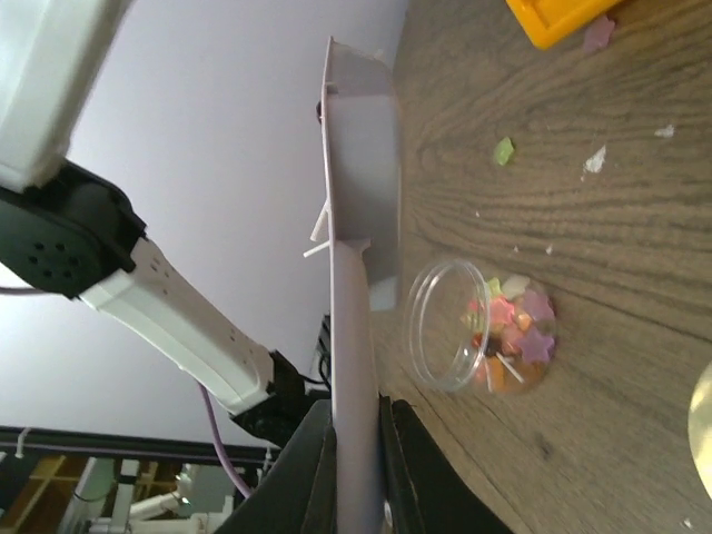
Tell me the distance between the camera and the spot at pixel (x=447, y=480).
Roughly 6.0 cm.

How far from the camera would you say the spot at pixel (x=673, y=85) is?
Roughly 21.7 cm.

What's the range from the camera to the spot at pixel (x=632, y=354)?
Roughly 21.0 cm.

Please report the distance between the lens and the spot at pixel (x=463, y=171).
Roughly 41.2 cm.

